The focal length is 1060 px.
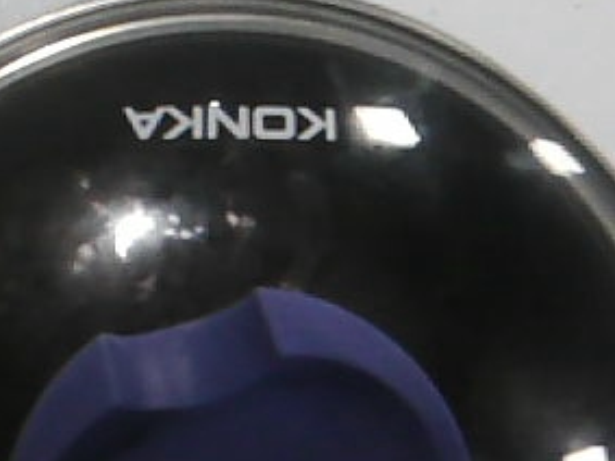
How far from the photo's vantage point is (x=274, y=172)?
17.9 centimetres

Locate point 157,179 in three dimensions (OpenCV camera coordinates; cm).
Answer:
(-2.5, -0.8, 17.8)

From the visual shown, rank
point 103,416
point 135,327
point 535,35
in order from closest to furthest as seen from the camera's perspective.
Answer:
1. point 103,416
2. point 135,327
3. point 535,35

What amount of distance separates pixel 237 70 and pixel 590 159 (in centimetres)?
6.5

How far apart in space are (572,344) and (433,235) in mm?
31

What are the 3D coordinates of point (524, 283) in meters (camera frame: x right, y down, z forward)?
(0.038, 0.009, 0.187)

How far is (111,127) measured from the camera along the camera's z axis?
0.180m

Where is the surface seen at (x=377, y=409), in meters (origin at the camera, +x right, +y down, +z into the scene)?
(0.009, 0.023, 0.138)

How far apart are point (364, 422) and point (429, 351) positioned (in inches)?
1.78

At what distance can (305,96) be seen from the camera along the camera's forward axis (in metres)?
0.184

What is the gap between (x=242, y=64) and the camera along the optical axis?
0.184 m

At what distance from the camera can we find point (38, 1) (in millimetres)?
279

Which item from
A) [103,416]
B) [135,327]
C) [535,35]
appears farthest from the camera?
[535,35]

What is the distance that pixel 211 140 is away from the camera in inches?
7.07

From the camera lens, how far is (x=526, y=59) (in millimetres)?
287

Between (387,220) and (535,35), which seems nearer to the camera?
(387,220)

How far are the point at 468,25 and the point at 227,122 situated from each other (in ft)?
0.411

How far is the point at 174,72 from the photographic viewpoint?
183 millimetres

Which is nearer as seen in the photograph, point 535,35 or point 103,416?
point 103,416

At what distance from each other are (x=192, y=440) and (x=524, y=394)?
70 millimetres

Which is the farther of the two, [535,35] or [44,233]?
[535,35]

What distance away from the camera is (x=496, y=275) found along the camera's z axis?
0.186 meters
